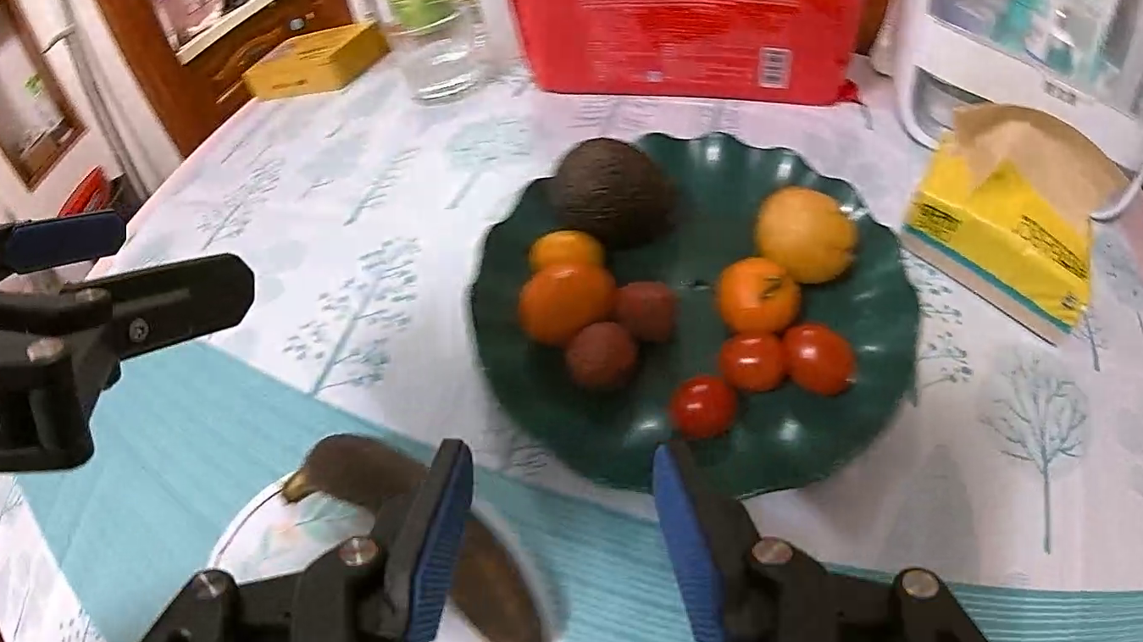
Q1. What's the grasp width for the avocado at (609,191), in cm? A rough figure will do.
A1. 7 cm.

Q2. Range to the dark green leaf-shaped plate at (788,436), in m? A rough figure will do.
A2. 0.21 m.

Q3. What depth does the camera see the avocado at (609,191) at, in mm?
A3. 271 mm.

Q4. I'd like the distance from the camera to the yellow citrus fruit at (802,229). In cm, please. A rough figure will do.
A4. 24 cm.

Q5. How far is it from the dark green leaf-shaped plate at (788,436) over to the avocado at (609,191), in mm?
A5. 154 mm.

